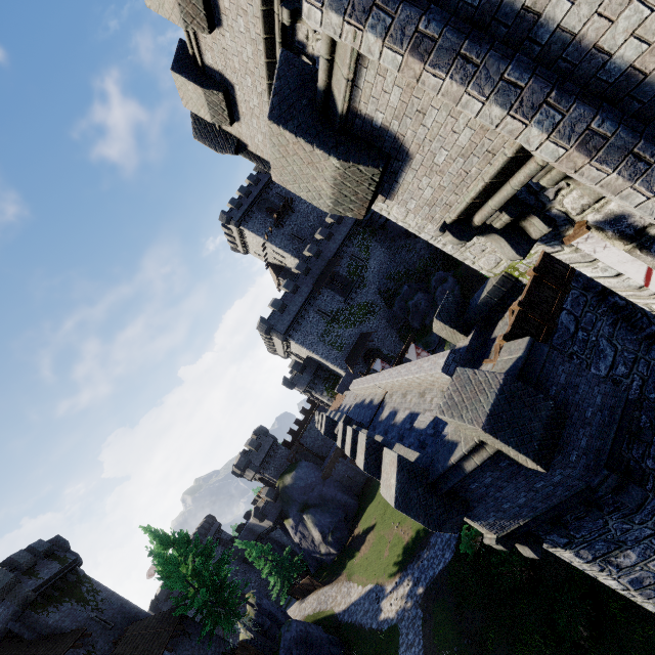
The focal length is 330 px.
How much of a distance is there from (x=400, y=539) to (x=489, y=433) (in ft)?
96.2

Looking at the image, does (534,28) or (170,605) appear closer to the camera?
(534,28)

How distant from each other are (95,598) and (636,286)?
43.3 meters

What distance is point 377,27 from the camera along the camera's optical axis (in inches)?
132

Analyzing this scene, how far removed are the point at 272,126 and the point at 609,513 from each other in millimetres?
11373

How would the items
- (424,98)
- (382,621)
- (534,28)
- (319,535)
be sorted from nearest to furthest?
(534,28) < (424,98) < (382,621) < (319,535)

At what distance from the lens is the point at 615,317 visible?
934 centimetres

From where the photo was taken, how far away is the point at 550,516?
27.0 ft

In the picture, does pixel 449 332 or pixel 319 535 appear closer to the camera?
pixel 449 332

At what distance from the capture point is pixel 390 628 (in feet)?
80.8

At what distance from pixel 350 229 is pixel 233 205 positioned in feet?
61.7

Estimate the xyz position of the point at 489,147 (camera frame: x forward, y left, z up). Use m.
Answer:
(3.87, -1.92, 2.12)

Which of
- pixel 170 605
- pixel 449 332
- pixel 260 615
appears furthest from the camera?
pixel 170 605

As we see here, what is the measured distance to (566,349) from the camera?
29.5 feet

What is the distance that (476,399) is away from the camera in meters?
7.23

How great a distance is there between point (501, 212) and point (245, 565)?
214 ft

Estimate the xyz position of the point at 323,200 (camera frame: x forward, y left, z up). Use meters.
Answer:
(5.62, 0.06, 2.19)

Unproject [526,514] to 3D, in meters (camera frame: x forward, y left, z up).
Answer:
(8.28, -5.03, -4.72)

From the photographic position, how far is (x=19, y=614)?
2523 centimetres

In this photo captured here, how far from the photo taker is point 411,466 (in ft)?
28.5

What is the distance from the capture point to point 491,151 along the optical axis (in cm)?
390

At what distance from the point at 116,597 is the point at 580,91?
4495 centimetres
